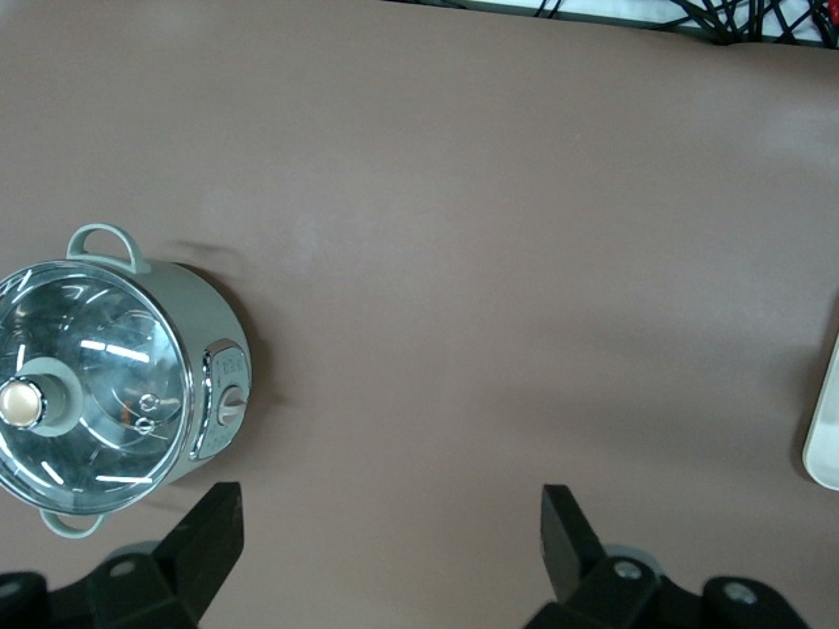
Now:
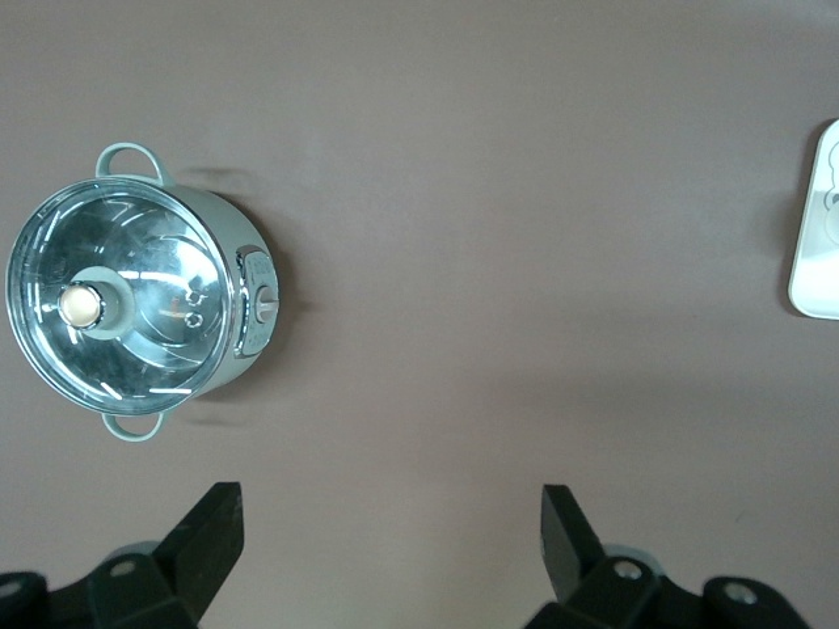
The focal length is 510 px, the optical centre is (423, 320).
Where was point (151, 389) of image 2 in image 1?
[101, 478]
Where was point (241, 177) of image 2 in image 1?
[229, 257]
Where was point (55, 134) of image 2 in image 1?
[45, 188]
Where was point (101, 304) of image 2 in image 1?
[43, 402]
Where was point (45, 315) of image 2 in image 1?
out of view
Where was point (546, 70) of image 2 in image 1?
[561, 186]
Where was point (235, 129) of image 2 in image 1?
[228, 206]
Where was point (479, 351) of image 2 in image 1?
[457, 473]
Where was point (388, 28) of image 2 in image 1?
[400, 123]
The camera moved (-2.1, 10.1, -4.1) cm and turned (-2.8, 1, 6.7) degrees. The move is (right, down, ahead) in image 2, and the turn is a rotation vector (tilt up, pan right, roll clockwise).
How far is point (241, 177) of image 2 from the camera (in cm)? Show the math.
Same point in image 1: (229, 257)
Lens distortion: small
Without the rotation = (229, 257) rotated by (2.8, -1, -6.7) degrees = (210, 255)
Disparity in y = 255 - 177 = 78 px
Pixels from centre = 255 - 320 = -65 px
Depth = (focal length * move down - pixels from centre * move ahead) / disparity = (510 * 10.1 - (-65) * (-4.1)) / 78 = (5151 - 266.5) / 78 = 4884.5 / 78 = 62.6 cm
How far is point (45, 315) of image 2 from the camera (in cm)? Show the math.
Same point in image 1: out of view, so can't triangulate
Estimated depth: about 52.6 cm
